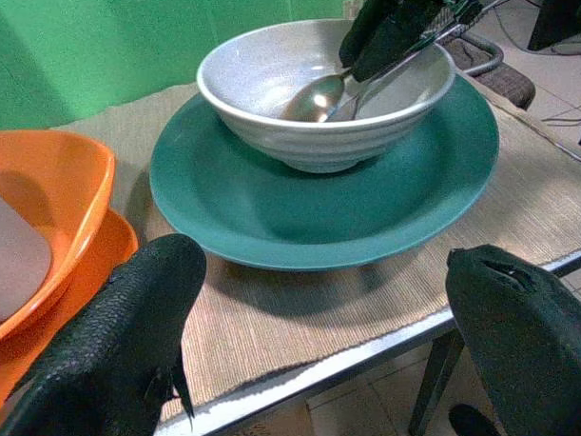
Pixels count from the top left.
What distance is point column 491, row 113 from the camera at?

I'd say 9.4 in.

What depth would a depth sensor at the camera report for point column 143, row 363?

Estimated at 2.6 in.

In three-dimensional space, how far apart are point column 493, row 327 and point column 491, row 113?

Around 7.8 in, point to point.

How much depth separates point column 233, row 303 from point column 64, row 80?

Something like 5.8 in.

What distance is point column 270, row 62 from the camera at?

Around 11.6 in.

